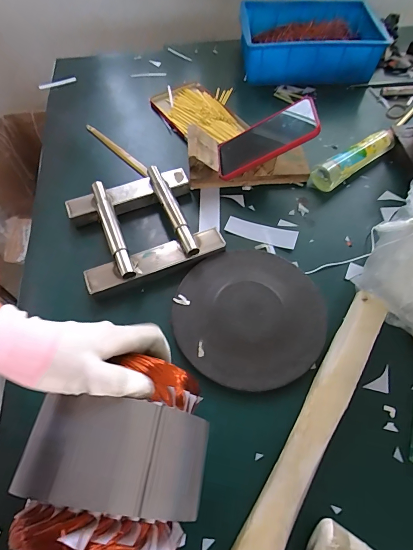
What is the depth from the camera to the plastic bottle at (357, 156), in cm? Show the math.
Edges: (313, 186), (392, 130)
True span parallel to the image plane ≈ 16.9 cm
Apparent span = √((392 - 313)² + (186 - 130)²) = 97 px
Focal length ≈ 340 px
Depth = focal length · true span / apparent span = 340 · 16.9 / 97 = 59.2 cm
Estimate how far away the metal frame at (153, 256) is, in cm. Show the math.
Edges: (84, 282), (221, 235)
True span parallel to the image plane ≈ 21.6 cm
Apparent span = √((221 - 84)² + (282 - 235)²) = 145 px
Depth = focal length · true span / apparent span = 340 · 21.6 / 145 = 50.6 cm
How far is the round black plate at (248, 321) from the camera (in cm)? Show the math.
Edges: (171, 321), (327, 321)
True span parallel to the image plane ≈ 20.5 cm
Apparent span = 327 - 171 = 156 px
Depth = focal length · true span / apparent span = 340 · 20.5 / 156 = 44.7 cm
